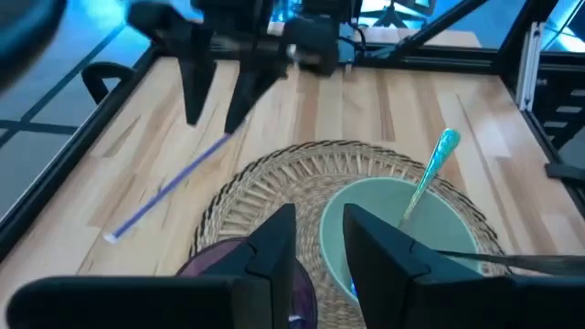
Operator: So how far away from us is the spot at pixel 269,204 in this picture, in inches? No need to be exact.
Robot: 16 inches.
Operator: So how far away from us is the thin blue straw at pixel 169,187 in this picture, in inches? No need to be exact.
Robot: 17 inches.
Operator: What's the depth of the spot at pixel 248,136 in this frame, in inches? No need to be exact.
Robot: 20 inches.
Operator: Is the spot at pixel 501,112 at a shallower depth than the spot at pixel 502,272?
Robot: No.
